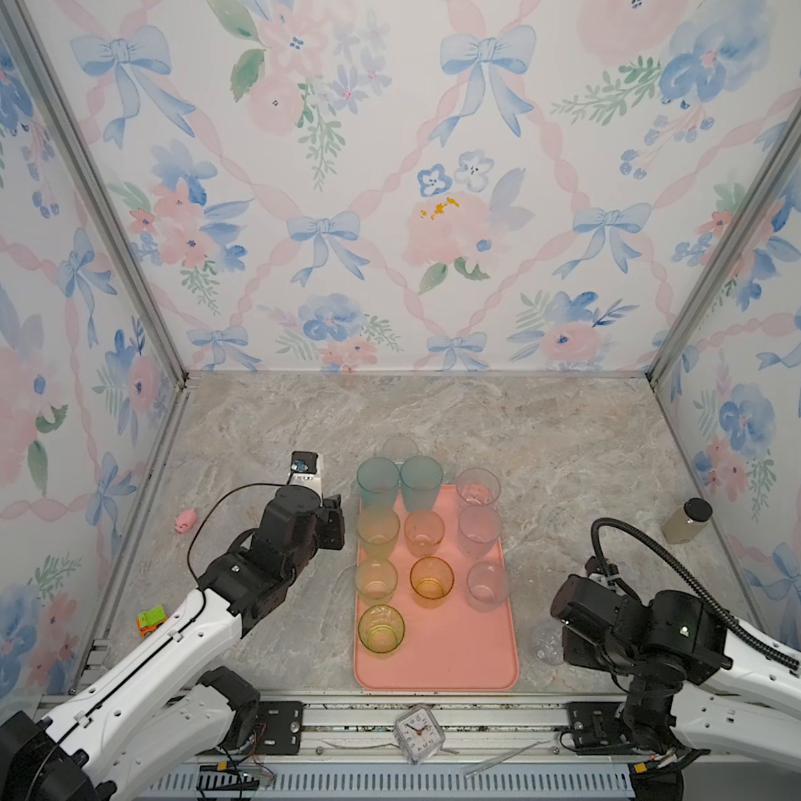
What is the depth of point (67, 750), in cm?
40.7
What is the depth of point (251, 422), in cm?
115.0
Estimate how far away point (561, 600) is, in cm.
60.3
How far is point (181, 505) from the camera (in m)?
1.007
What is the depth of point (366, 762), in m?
0.732
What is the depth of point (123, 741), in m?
0.437
